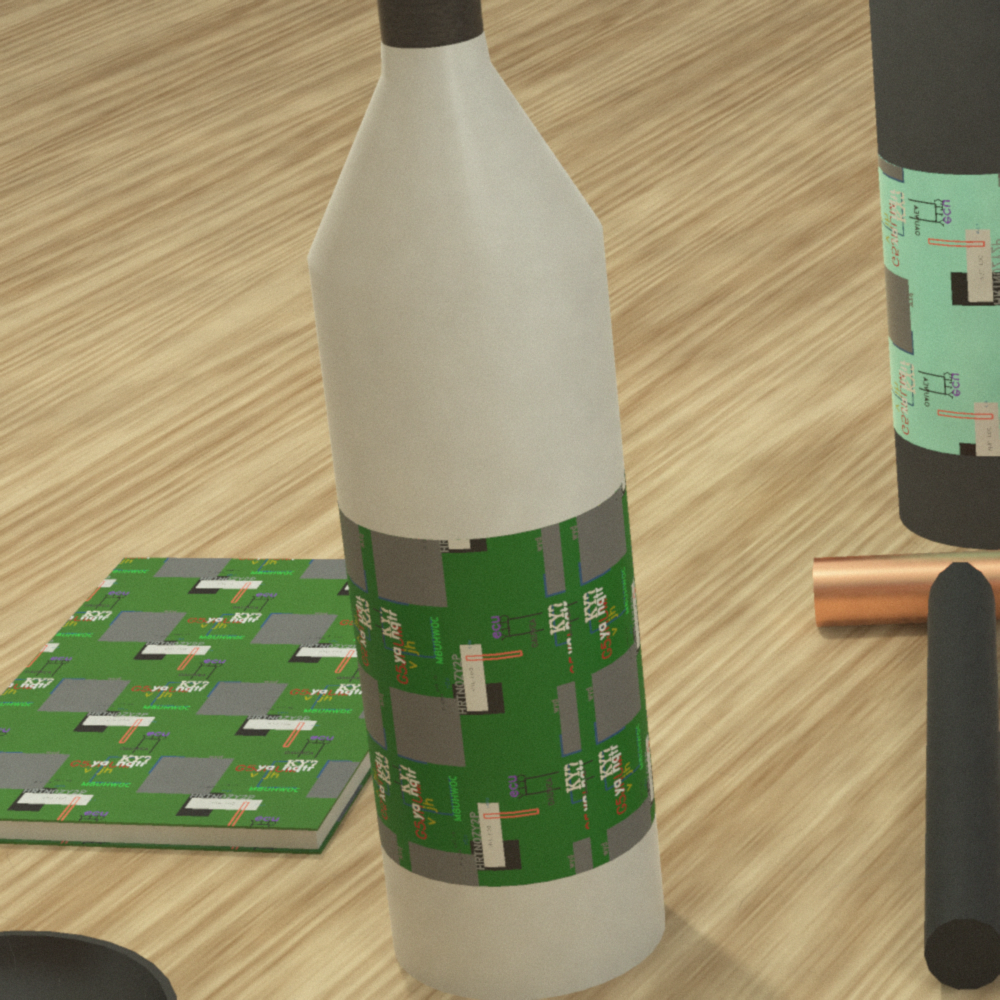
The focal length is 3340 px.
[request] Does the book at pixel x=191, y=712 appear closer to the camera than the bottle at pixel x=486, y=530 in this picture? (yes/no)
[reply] no
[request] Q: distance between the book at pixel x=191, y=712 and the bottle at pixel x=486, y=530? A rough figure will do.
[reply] about 29cm
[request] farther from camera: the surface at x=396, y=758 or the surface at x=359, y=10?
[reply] the surface at x=359, y=10
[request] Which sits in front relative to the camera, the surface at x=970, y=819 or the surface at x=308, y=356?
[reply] the surface at x=970, y=819
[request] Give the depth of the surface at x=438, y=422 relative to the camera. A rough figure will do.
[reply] about 96cm
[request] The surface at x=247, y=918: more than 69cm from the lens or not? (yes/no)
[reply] yes
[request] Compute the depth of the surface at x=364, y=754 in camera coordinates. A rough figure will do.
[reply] about 119cm
